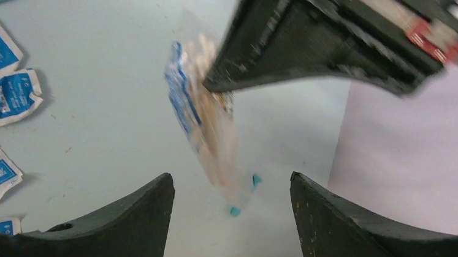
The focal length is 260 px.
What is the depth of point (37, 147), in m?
0.266
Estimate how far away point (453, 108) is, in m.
0.411
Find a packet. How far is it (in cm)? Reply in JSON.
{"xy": [16, 91], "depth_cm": 25.1}
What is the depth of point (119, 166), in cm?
31.2
